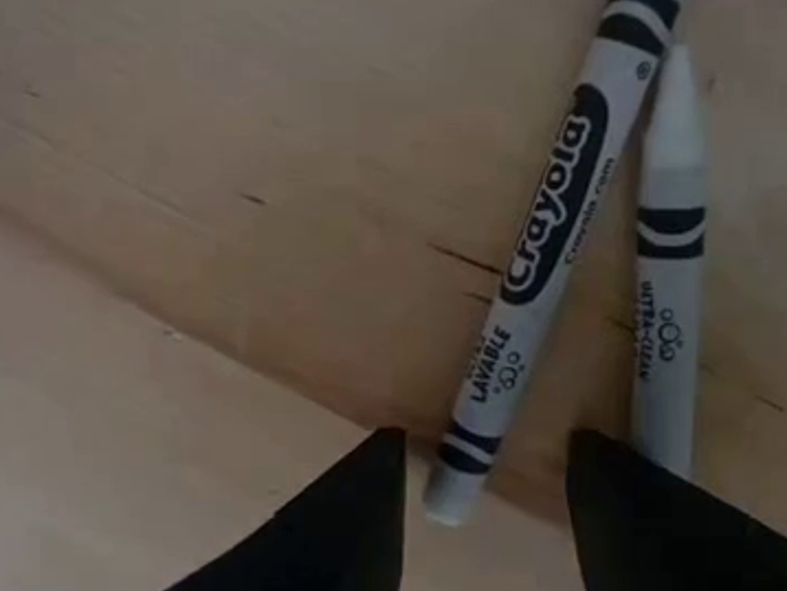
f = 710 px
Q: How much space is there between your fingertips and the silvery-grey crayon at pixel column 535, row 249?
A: 3.5 centimeters in a straight line.
